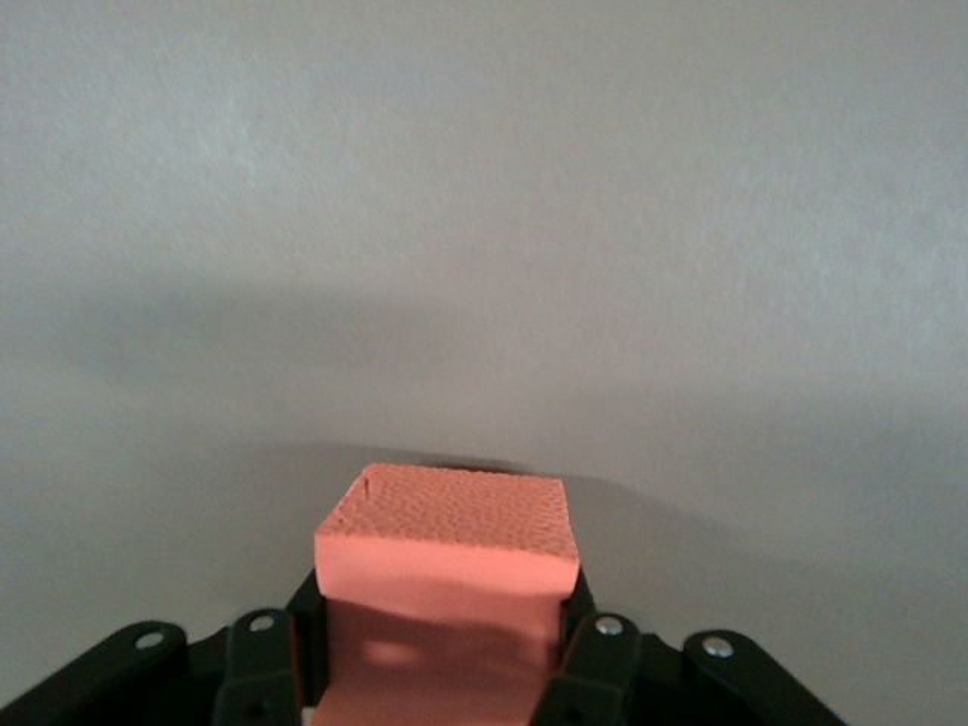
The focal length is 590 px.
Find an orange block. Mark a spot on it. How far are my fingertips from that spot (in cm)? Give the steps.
Where the fingertips would meet: at (451, 591), depth ≈ 16.4 cm
Orange block: at (448, 566), depth ≈ 12.2 cm
Forward = object depth - fingertip depth = 12.2 - 16.4 = -4.2 cm
Right of the fingertips ≈ 0.2 cm
Down from the fingertips ≈ -2.1 cm
Straight-line distance = sqrt(forward^2 + right^2 + down^2) = sqrt((-4.2)^2 + 0.2^2 + (-2.1)^2) = 4.7 cm
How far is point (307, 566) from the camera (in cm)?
21.8
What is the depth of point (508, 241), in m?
0.194
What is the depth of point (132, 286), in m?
0.208
